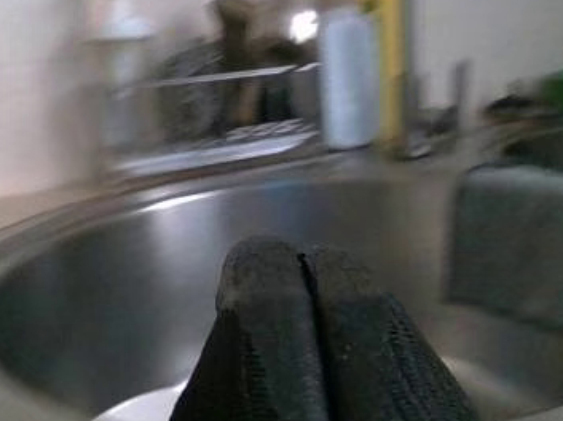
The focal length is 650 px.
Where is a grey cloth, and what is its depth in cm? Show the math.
Pixel: (527, 233)
Endpoints: (520, 319), (551, 170)
Apparent size = sqrt((551 - 520)^2 + (319 - 170)^2) = 152 px
True size ≈ 10.9 cm
Distance = focal length * true size / apparent size = 650 * 10.9 / 152 = 46.6 cm
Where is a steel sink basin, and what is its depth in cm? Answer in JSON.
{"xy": [126, 299], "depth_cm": 48.3}
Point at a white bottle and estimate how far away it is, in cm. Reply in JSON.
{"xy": [350, 74], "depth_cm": 61.2}
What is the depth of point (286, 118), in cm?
59.3
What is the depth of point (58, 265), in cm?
43.8
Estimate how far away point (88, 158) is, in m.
0.585
